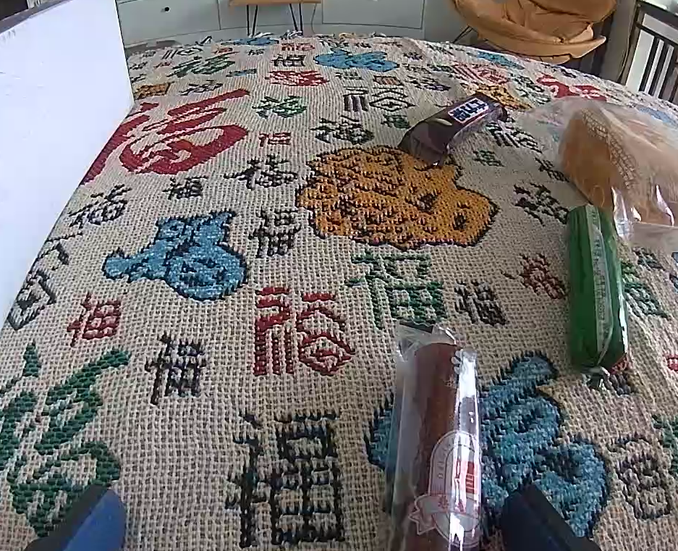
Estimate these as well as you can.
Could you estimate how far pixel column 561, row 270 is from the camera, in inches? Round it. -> 7 in
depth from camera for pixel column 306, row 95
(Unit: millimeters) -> 298 mm
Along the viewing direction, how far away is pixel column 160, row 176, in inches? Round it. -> 8 in
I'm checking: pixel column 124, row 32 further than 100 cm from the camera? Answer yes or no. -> yes
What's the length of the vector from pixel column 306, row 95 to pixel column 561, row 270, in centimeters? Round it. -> 21 cm
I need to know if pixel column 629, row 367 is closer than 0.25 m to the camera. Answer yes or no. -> yes
